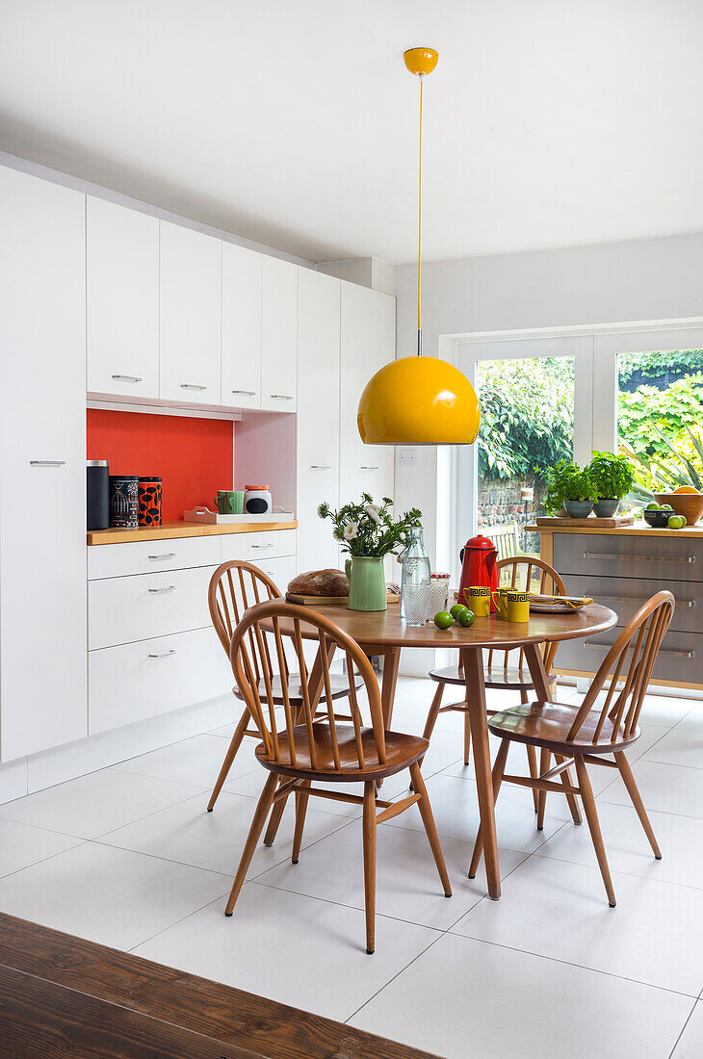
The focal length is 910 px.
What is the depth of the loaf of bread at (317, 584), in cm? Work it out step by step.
Edge pixels: (288, 584), (349, 584)
Real size ≈ 20.8 cm
Size in pixels = 349 - 288 = 61 px
Depth = focal length * real size / size in pixels = 910 * 20.8 / 61 = 310.3 cm
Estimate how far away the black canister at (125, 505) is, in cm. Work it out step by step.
Edge pixels: (123, 475), (123, 528)
Real size ≈ 22.1 cm
Size in pixels = 528 - 475 = 53 px
Depth = focal length * real size / size in pixels = 910 * 22.1 / 53 = 379.5 cm
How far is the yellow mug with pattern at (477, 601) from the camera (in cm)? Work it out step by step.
Edge pixels: (479, 586), (479, 617)
Real size ≈ 10.0 cm
Size in pixels = 617 - 586 = 31 px
Depth = focal length * real size / size in pixels = 910 * 10.0 / 31 = 293.5 cm
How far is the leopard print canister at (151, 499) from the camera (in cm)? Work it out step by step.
Edge pixels: (150, 476), (150, 527)
Real size ≈ 22.2 cm
Size in pixels = 527 - 476 = 51 px
Depth = focal length * real size / size in pixels = 910 * 22.2 / 51 = 396.1 cm
